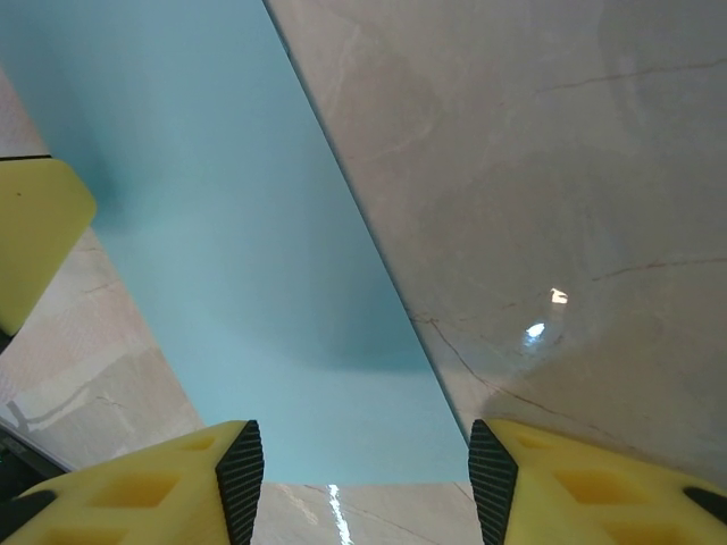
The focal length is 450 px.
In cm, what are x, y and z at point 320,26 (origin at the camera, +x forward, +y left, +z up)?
(7.6, 0.6, 4.3)

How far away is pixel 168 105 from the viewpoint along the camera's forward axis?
106mm

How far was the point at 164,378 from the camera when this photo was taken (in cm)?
17.4

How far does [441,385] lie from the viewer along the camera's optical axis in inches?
3.73

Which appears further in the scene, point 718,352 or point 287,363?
point 287,363

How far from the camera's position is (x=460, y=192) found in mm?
75

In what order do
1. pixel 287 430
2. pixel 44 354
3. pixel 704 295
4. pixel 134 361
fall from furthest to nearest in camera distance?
pixel 44 354
pixel 134 361
pixel 287 430
pixel 704 295

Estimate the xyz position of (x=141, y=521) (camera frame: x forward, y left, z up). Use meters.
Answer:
(0.056, 0.027, -0.031)

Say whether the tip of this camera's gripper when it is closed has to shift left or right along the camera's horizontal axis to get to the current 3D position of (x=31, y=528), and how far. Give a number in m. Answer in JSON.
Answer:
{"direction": "left", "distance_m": 0.042}

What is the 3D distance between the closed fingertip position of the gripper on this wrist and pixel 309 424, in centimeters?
4.1

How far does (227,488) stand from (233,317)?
0.201 ft

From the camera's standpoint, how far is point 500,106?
0.216ft

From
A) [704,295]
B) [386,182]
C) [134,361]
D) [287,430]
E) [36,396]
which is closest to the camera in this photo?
[704,295]

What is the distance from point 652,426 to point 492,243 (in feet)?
0.131

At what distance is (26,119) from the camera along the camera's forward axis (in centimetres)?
15.0

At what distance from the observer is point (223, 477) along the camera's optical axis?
0.232 feet

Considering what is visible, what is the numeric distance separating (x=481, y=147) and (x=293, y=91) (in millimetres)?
38

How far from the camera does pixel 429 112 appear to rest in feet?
0.236

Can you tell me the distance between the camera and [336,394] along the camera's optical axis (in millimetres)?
116

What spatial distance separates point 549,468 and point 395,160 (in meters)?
0.056

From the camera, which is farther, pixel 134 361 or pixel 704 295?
pixel 134 361

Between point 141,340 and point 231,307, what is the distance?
0.067 m

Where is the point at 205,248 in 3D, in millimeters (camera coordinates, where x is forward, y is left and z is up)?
(122, 42, 7)

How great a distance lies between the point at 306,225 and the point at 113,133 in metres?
0.070

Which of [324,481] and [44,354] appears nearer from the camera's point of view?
[324,481]

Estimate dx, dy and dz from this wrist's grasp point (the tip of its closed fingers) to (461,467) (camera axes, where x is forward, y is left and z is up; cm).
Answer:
(0.9, -2.2, -0.9)

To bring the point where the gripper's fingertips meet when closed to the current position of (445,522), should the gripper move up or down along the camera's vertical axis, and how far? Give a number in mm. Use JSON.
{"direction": "down", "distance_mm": 28}
